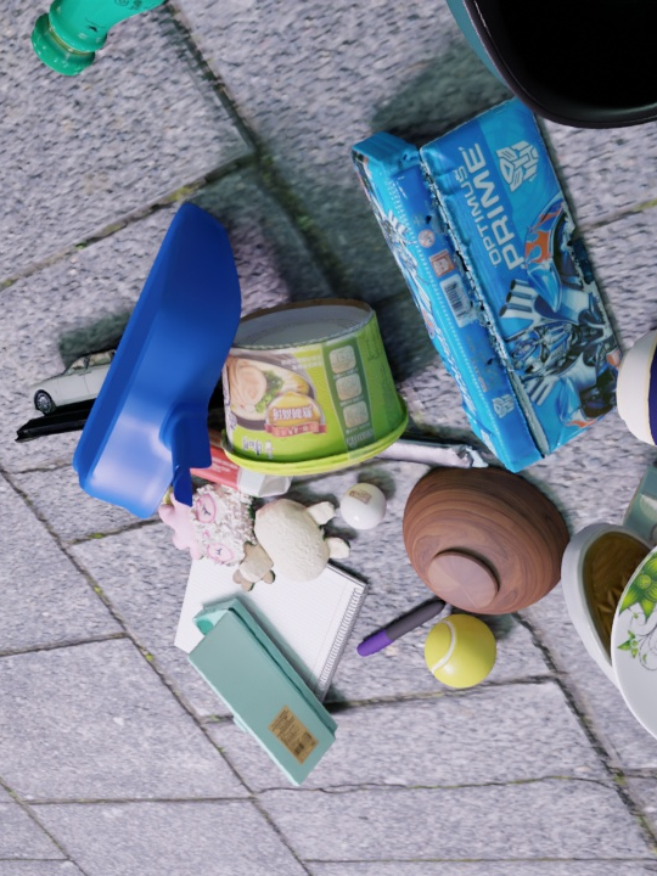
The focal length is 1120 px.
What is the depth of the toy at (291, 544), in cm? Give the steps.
Opposite edges: (244, 549), (350, 549)
Real size ≈ 9.7 cm
Size in the image = 350 - 244 = 106 px
Depth = focal length · real size / size in the image = 1120 · 9.7 / 106 = 102.5 cm
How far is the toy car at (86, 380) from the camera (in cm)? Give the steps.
Opposite edges: (17, 431), (222, 411)
Real size ≈ 18.2 cm
Size in the image = √((222 - 17)² + (431 - 411)²) = 206 px
Depth = focal length · real size / size in the image = 1120 · 18.2 / 206 = 99.0 cm
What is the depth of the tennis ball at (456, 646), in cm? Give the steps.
Opposite edges: (460, 613), (460, 689)
Real size ≈ 6.8 cm
Size in the image = 689 - 613 = 76 px
Depth = focal length · real size / size in the image = 1120 · 6.8 / 76 = 100.2 cm
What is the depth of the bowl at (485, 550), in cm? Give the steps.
Opposite edges: (403, 540), (569, 540)
Real size ≈ 13.8 cm
Size in the image = 569 - 403 = 166 px
Depth = focal length · real size / size in the image = 1120 · 13.8 / 166 = 93.1 cm
